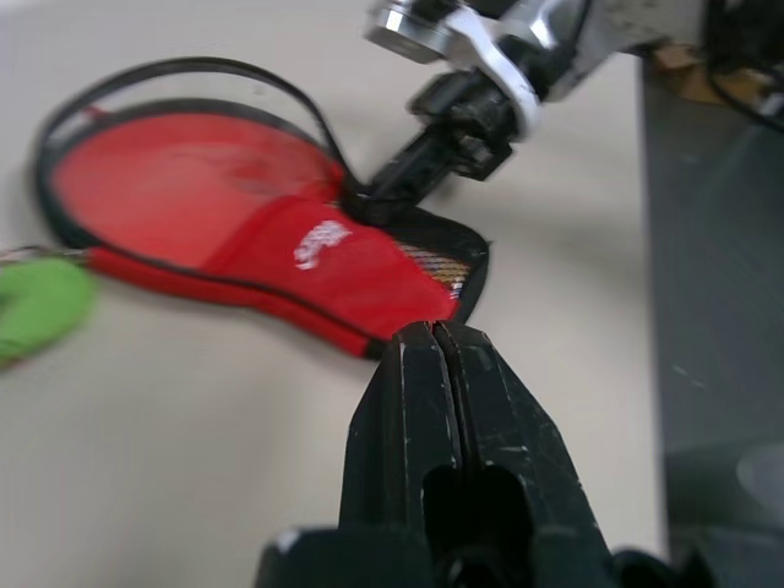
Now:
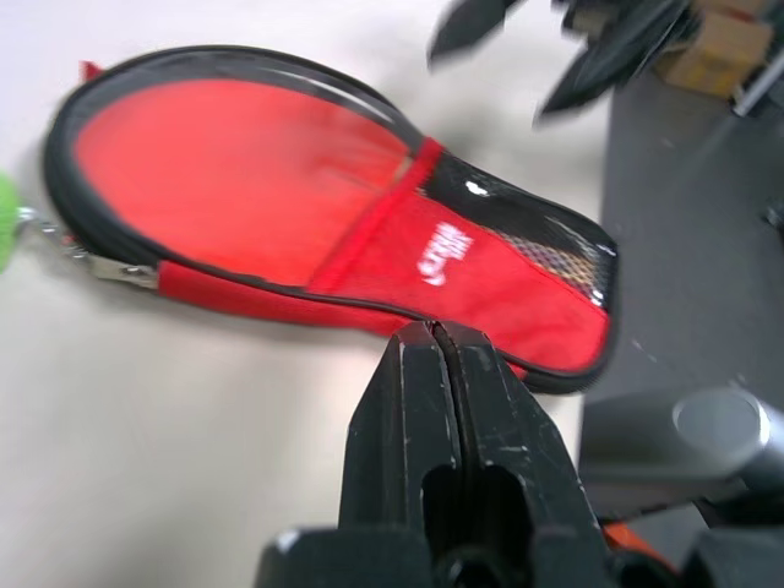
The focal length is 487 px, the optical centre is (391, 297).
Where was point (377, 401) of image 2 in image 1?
on the gripper
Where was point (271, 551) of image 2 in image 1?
on the gripper
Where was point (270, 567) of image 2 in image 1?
on the gripper
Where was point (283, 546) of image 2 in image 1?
on the gripper
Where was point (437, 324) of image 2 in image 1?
on the gripper
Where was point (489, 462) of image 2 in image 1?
on the gripper
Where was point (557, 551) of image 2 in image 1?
on the gripper
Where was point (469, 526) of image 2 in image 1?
on the gripper
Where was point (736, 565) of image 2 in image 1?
on the gripper
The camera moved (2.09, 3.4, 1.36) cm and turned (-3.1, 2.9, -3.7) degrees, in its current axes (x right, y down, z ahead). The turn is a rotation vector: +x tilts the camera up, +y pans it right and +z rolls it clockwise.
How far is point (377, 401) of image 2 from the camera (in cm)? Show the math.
Same point in image 1: it moves with the camera, so can't triangulate
Depth by eye: about 7.1 cm
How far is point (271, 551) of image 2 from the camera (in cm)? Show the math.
Same point in image 1: it moves with the camera, so can't triangulate
Depth by eye: about 5.0 cm
